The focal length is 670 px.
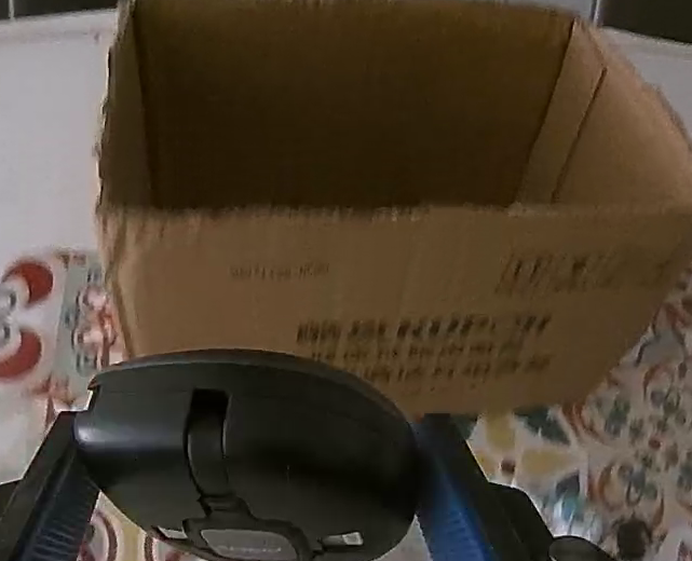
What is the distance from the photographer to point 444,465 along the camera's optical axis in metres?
0.100

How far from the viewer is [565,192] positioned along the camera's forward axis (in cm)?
35.6

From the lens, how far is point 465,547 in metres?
0.086

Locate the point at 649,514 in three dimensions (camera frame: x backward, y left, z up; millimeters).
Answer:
(-306, -161, -121)

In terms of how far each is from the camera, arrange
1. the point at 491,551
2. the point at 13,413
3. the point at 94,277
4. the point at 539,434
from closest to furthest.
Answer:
the point at 491,551 → the point at 13,413 → the point at 539,434 → the point at 94,277

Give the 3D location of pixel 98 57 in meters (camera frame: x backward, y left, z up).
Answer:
(-0.499, 0.201, 0.185)

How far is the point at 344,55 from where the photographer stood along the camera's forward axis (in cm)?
32.0

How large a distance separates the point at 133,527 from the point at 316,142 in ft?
0.726

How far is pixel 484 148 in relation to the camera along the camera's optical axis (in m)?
0.376

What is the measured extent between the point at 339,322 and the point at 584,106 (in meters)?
0.185

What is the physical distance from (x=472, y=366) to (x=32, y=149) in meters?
0.331

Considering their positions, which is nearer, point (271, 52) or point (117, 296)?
point (117, 296)

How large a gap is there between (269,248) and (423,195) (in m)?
0.212

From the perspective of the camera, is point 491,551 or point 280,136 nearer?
point 491,551

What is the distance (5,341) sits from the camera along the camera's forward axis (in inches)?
12.68

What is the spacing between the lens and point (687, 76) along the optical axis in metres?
0.606

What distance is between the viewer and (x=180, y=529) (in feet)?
0.337

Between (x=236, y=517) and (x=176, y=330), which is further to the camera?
(x=176, y=330)

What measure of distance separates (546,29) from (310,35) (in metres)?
0.124

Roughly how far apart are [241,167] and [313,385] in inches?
11.23

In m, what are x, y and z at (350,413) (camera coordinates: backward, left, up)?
(-0.098, -0.001, -0.020)

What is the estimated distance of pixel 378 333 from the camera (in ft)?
0.829

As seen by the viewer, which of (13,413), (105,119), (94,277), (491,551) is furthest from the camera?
(94,277)
